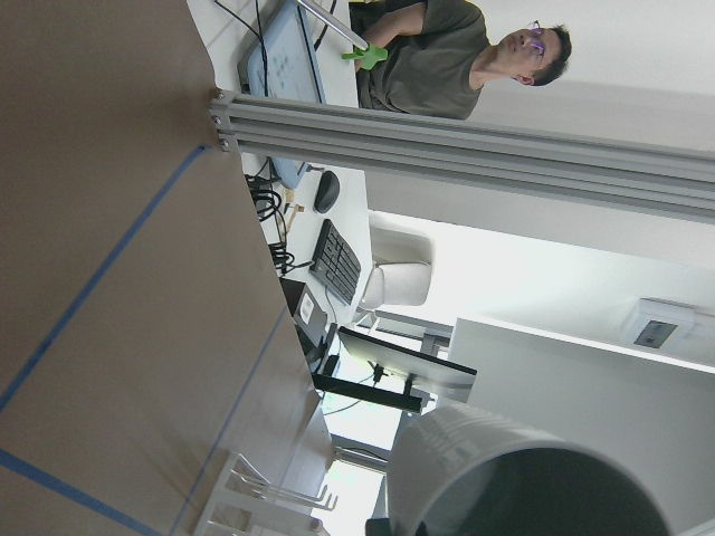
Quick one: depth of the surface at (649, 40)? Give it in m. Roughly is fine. 2.19
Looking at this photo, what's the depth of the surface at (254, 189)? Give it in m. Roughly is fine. 0.82
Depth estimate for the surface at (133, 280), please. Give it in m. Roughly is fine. 0.51
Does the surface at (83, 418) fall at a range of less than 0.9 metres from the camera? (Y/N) Y
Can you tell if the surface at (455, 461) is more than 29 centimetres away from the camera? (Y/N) N
